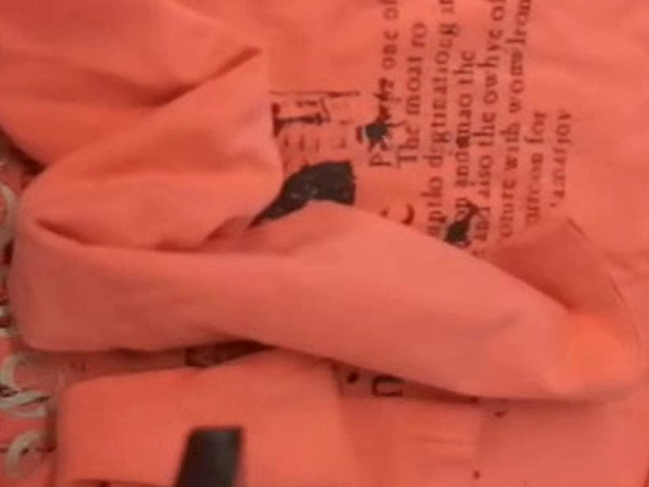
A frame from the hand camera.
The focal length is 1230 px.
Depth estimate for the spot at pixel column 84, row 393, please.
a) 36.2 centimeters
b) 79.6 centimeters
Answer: a
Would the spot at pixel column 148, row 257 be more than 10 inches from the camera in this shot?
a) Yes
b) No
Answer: a
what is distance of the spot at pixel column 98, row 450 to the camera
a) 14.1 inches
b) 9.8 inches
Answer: a
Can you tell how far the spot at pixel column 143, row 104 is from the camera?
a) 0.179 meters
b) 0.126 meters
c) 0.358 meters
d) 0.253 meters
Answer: c
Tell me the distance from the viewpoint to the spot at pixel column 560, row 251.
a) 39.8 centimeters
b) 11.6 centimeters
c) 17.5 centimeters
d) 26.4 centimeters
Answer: a
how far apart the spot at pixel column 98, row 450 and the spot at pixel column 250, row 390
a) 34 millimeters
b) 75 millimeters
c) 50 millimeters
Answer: c
